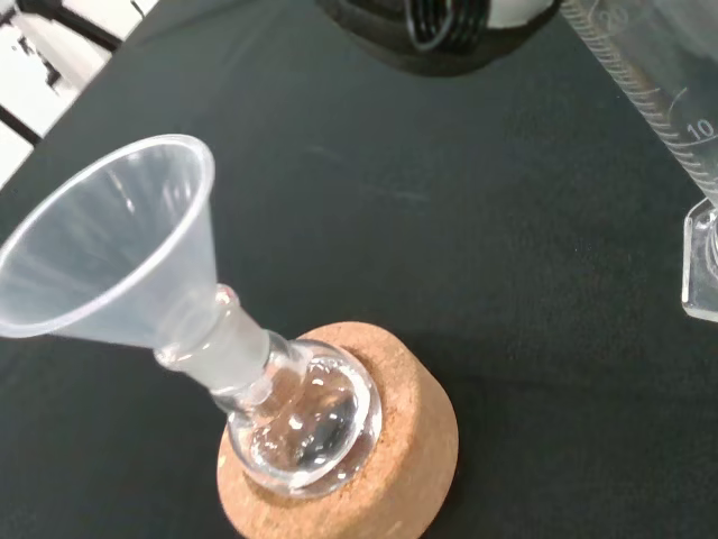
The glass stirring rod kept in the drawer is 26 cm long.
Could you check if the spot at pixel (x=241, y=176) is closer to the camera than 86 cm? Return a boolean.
true
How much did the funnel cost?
I can't tell from the photo.
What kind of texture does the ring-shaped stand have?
A speckled, grainy cork texture.
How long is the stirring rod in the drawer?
26 cm.
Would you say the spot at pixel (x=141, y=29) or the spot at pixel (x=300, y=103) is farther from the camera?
the spot at pixel (x=141, y=29)
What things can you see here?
There is a plastic funnel in a glass flask on a cork stand, part of a clear graduated cylinder, and a dark object with a coiled black cord on a black surface.
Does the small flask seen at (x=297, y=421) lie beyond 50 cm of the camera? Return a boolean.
false
